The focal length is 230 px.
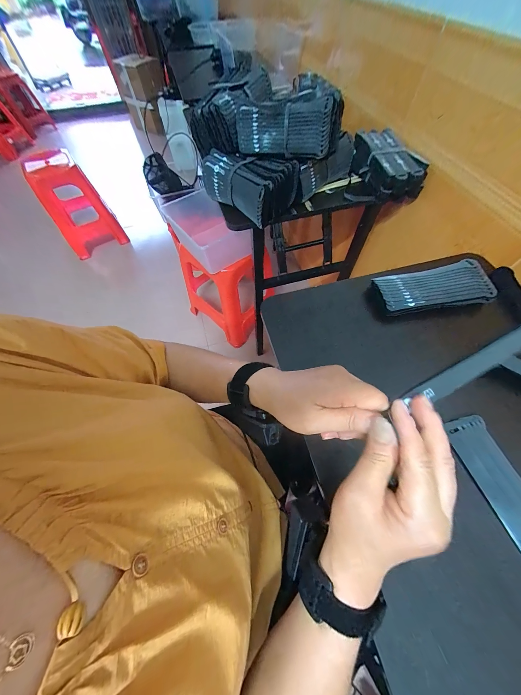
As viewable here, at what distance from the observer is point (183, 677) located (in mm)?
148

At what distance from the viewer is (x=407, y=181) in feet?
1.744

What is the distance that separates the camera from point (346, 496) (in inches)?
7.22

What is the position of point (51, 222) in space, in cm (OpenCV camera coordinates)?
(-157.6, -94.3, 172.5)

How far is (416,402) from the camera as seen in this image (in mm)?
193

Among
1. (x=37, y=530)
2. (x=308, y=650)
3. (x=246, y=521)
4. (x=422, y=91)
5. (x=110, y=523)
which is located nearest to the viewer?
(x=37, y=530)

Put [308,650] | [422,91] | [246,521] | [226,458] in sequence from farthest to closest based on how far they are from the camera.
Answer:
1. [422,91]
2. [226,458]
3. [246,521]
4. [308,650]

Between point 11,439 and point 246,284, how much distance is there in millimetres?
1385

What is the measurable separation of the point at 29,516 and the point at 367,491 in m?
0.222

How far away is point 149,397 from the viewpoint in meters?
0.255

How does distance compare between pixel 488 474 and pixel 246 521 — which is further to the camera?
pixel 488 474

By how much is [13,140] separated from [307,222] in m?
2.315

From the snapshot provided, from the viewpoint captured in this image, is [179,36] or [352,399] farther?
[179,36]

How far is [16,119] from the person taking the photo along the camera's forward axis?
1683 mm

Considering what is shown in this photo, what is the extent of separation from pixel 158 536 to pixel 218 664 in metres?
0.095

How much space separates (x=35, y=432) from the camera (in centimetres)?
15.3

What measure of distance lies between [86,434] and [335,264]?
0.815 m

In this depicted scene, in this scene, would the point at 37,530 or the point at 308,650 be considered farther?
the point at 308,650

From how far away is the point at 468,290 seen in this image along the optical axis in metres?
0.405

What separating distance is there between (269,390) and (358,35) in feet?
4.623

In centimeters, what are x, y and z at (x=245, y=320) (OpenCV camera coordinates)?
(-7.3, -13.1, 111.4)

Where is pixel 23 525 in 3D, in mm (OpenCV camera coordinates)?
(-135, 101, 131)

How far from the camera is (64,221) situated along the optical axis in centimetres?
126.6
